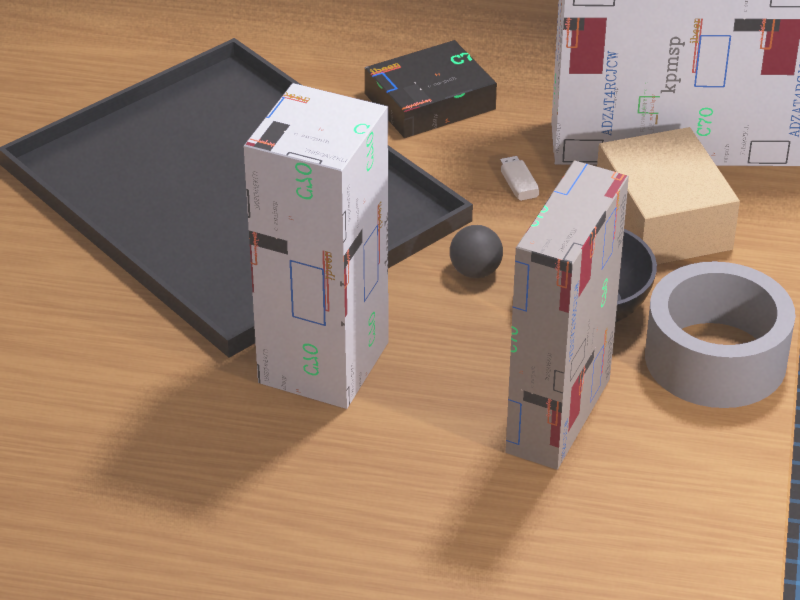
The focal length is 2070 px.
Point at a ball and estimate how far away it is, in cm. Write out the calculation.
Position in the image: (476, 251)
Endpoints: (449, 252), (502, 252)
Size in the image = 502 - 449 = 53 px
Physical size: about 3.9 cm
Depth = focal length * physical size / size in the image = 2070 * 3.9 / 53 = 152.3 cm
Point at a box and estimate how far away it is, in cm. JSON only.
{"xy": [673, 194], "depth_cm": 154.1}
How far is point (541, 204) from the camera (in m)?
1.609
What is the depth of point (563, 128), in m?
1.623
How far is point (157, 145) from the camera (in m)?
1.660
